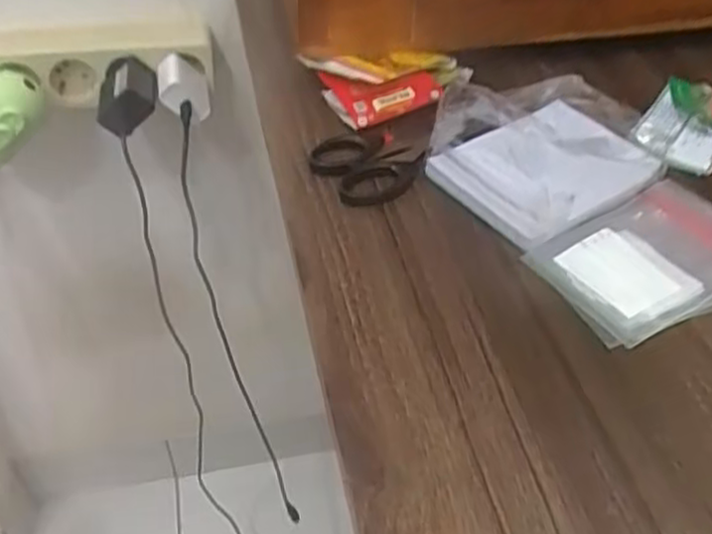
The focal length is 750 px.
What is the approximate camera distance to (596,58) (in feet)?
1.74

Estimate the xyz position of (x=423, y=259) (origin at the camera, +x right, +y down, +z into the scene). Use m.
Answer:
(0.034, -0.004, 0.373)

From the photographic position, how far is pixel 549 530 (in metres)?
0.27

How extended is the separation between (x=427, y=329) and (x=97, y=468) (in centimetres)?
87.8

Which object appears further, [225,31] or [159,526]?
[159,526]

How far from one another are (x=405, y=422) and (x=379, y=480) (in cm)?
2.9

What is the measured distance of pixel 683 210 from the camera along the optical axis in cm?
40.3

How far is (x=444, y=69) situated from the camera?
18.91 inches

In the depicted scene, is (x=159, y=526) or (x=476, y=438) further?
(x=159, y=526)

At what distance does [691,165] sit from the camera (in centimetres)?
43.2

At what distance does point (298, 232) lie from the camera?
39.0 centimetres

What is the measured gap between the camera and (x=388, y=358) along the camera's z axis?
0.33m

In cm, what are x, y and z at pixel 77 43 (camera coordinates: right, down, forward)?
(-22.9, -18.5, 61.5)

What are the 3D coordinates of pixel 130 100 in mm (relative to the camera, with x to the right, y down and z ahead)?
(-182, -135, 603)

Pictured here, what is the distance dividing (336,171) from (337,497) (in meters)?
0.74

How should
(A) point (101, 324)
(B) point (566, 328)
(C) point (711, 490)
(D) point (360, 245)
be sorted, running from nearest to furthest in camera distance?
(C) point (711, 490) → (B) point (566, 328) → (D) point (360, 245) → (A) point (101, 324)

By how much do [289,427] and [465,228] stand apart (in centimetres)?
80.3

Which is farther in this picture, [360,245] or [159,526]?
[159,526]

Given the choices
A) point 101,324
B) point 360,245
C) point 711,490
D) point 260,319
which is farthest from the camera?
point 260,319

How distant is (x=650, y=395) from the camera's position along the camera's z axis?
317 millimetres

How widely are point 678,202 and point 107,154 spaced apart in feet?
1.65

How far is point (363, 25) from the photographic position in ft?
1.55

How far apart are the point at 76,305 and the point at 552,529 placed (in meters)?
0.67
